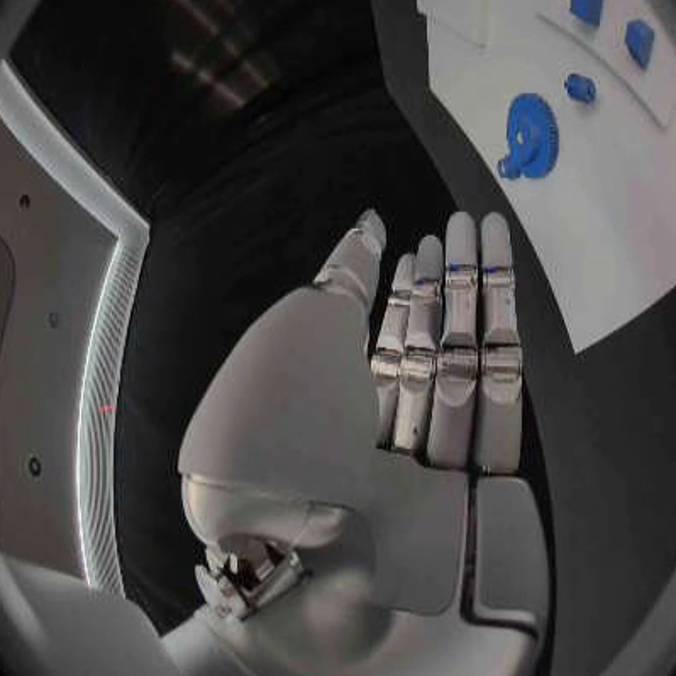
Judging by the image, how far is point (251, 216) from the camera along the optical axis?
0.922 m

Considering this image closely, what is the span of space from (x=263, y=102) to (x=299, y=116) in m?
0.207

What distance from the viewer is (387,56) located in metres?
0.406

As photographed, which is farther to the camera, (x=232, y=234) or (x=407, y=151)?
(x=232, y=234)

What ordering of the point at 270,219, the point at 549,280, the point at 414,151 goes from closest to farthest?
1. the point at 549,280
2. the point at 414,151
3. the point at 270,219

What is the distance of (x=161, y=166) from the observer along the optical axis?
1.120 m

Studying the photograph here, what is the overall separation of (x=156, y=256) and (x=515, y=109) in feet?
6.106

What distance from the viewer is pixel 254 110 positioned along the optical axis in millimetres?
954

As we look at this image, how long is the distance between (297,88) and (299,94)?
0.026 metres

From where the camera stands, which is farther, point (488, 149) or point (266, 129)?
point (266, 129)

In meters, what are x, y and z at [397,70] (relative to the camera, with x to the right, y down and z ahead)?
(0.139, -0.511, 0.389)

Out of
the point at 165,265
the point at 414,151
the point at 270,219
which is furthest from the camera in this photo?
the point at 165,265

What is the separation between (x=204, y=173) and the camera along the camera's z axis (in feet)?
3.999

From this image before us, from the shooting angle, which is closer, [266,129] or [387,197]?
[387,197]

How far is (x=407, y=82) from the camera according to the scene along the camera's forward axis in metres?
0.367

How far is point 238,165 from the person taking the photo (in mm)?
1086

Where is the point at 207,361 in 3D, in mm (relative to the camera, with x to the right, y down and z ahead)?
(-521, 83, 841)

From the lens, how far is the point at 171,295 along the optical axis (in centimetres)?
106.6

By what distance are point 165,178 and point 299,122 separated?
41.25 inches

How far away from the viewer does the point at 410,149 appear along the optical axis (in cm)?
66.9

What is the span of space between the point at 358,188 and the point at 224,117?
93.3 cm

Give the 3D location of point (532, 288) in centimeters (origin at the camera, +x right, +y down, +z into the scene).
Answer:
(23.4, -4.3, 21.4)

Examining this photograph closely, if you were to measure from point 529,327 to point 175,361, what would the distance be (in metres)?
1.240
